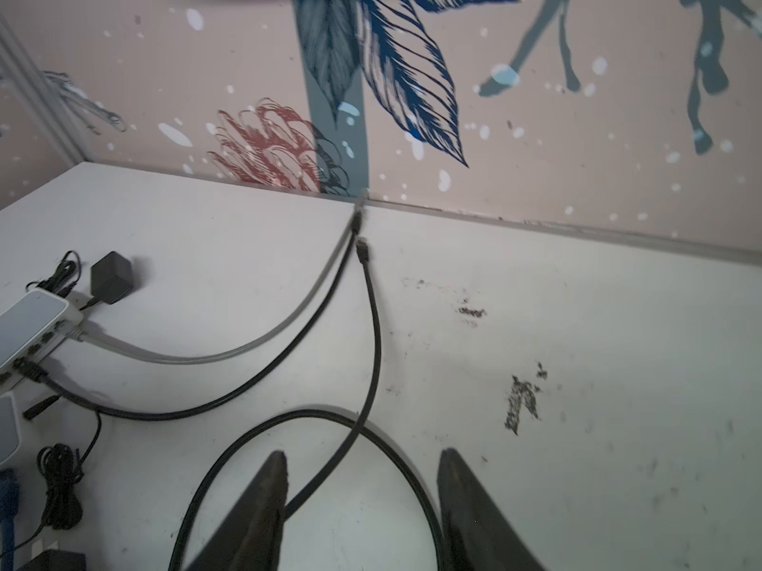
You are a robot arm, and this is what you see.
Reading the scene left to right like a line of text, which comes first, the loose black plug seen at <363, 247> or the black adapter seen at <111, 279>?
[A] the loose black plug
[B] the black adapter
[B] the black adapter
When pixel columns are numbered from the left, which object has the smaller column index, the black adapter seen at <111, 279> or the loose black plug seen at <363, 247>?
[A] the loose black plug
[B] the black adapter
[B] the black adapter
